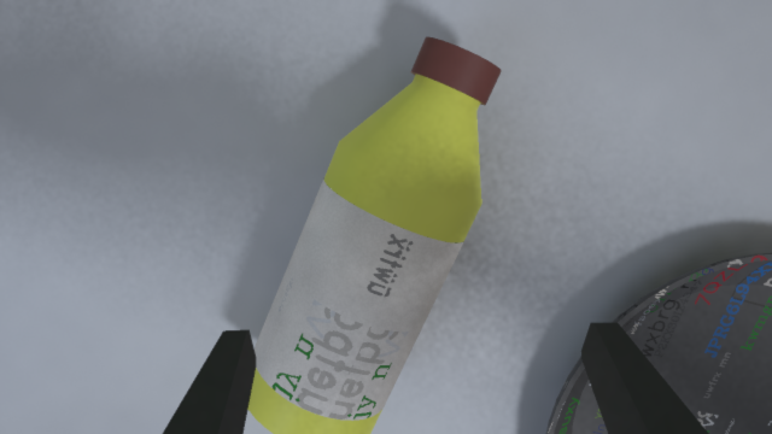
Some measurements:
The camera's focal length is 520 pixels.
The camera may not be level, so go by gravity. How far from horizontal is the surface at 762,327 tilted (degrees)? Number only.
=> 0
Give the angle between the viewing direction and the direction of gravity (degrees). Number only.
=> 16
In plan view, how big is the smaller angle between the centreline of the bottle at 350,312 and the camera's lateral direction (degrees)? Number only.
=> 66
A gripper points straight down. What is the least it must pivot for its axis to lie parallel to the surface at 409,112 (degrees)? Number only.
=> 42
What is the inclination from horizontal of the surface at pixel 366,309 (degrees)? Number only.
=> 1
